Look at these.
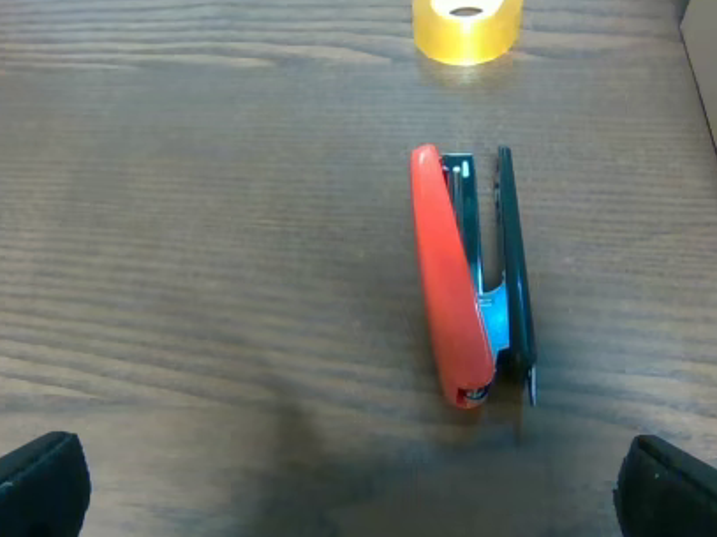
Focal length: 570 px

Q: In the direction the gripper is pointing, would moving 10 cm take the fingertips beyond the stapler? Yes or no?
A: Yes.
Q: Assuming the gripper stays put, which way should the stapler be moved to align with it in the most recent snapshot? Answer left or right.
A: Left.
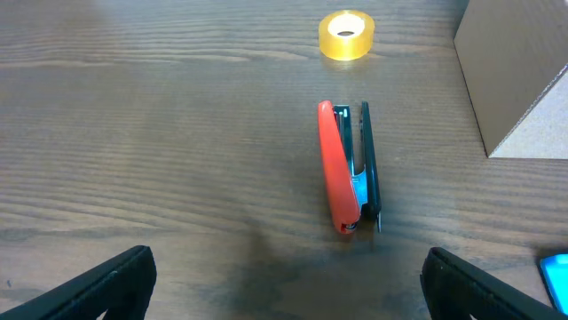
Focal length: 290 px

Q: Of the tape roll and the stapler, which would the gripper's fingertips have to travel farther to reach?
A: The tape roll.
